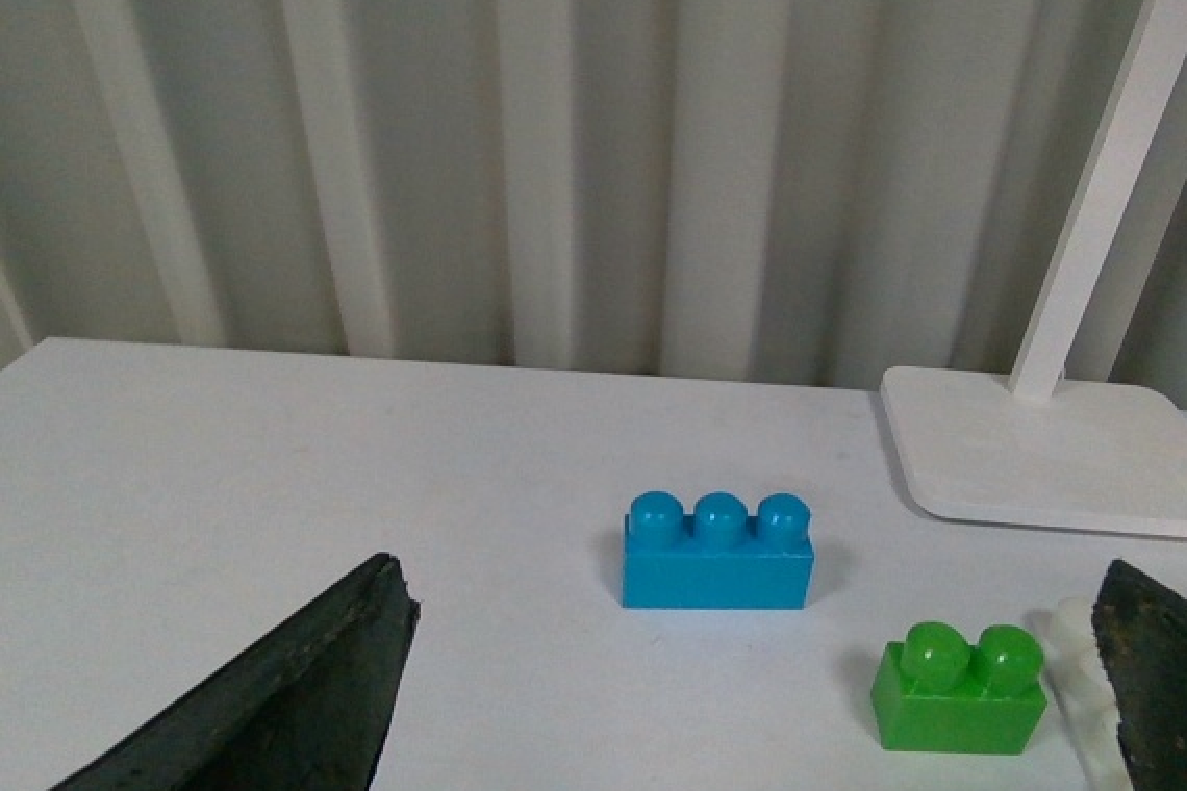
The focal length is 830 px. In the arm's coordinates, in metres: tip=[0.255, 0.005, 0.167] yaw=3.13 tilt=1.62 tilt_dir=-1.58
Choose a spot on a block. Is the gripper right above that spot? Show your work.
Block: pixel (715, 558)
Going straight down, the gripper lands: below the image
Offset right in the image ≈ 0.021 m
Offset up in the image ≈ 0.262 m
Image right, in the arm's axes = (cos(yaw), sin(yaw)) = (cos(3.13), sin(3.13)) = (-1.000, 0.012)
Image up, in the arm's axes = (-sin(yaw), cos(yaw)) = (-0.012, -1.000)
Move = offset right × image right + offset up × image up = 0.021 × (-1.000, 0.012) + 0.262 × (-0.012, -1.000) = (-0.024, -0.262) m
Target = tip + move = (0.255, 0.005) + (-0.024, -0.262) = (0.231, -0.257) m
Length of the move = √((-0.024)² + (-0.262)²) = 0.263 m
Lined up (within 0.02 m)? 0.263 ≥ 0.02, so no
